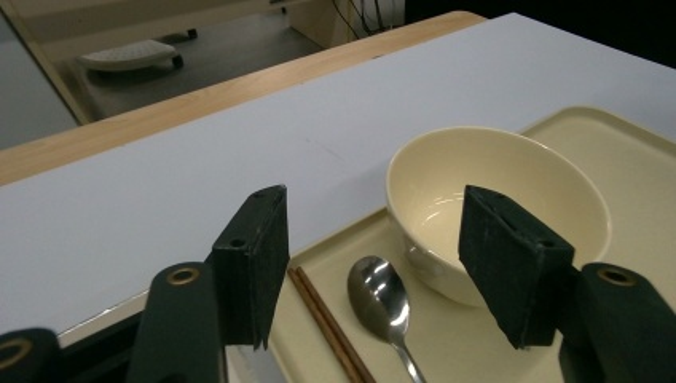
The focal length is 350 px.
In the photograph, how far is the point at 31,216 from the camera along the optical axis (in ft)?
0.891

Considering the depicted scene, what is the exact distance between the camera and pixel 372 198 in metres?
0.282

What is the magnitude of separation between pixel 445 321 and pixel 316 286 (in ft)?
0.272

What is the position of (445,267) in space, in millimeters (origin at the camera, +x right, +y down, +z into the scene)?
(52, 37, 169)

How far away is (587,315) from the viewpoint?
61 mm

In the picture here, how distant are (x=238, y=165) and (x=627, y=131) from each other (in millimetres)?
369

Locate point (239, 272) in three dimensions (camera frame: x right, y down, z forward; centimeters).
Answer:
(-2.0, 1.6, 7.0)

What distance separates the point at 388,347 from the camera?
0.199m

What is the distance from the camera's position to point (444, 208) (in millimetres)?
269

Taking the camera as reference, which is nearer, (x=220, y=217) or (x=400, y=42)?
(x=220, y=217)

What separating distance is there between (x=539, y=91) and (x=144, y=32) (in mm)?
1262

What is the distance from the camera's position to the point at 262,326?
0.075 meters

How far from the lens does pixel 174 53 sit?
1.628m

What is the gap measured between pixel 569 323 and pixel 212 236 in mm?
235

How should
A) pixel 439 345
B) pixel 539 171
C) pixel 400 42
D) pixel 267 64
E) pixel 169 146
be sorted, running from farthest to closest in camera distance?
pixel 267 64, pixel 400 42, pixel 169 146, pixel 539 171, pixel 439 345

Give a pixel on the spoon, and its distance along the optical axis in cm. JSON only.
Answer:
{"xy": [380, 291], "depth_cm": 20.3}

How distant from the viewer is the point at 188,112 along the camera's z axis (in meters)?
0.407

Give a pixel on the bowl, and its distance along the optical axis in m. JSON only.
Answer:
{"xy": [510, 184], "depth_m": 0.242}

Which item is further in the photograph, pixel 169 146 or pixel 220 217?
pixel 169 146
